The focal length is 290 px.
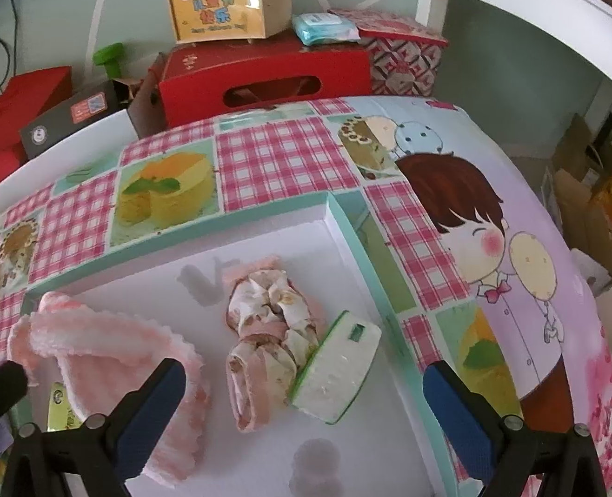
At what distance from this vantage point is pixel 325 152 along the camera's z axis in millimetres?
269

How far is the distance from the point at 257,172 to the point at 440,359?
0.215m

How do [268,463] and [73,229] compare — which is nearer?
[268,463]

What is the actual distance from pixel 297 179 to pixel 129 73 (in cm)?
54.7

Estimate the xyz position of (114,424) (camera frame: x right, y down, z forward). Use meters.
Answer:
(-0.055, 0.048, 0.056)

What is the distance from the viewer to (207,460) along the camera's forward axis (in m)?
0.128

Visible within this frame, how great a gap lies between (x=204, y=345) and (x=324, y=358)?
0.099 meters

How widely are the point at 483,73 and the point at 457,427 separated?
996 mm

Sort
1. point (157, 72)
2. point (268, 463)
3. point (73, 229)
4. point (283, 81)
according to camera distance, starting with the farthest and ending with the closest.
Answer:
point (157, 72), point (283, 81), point (73, 229), point (268, 463)

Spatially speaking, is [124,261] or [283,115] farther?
[283,115]

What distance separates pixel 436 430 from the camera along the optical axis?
0.118 metres

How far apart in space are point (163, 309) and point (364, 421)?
15.4 centimetres

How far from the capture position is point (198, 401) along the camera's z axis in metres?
0.136

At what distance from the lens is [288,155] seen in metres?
0.267

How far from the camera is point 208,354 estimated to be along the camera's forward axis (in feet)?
0.544

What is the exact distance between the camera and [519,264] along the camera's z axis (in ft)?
0.628

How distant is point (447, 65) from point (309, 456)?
93.0 centimetres

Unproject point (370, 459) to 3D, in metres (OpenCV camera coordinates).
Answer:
(0.039, 0.121, 0.129)

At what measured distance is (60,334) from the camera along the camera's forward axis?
0.114m

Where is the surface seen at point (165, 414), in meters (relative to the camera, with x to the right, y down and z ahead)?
(-0.049, 0.056, 0.078)

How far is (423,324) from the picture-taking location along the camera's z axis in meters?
0.176

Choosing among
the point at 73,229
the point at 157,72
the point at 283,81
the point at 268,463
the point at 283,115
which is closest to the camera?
the point at 268,463

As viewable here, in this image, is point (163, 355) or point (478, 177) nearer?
point (163, 355)
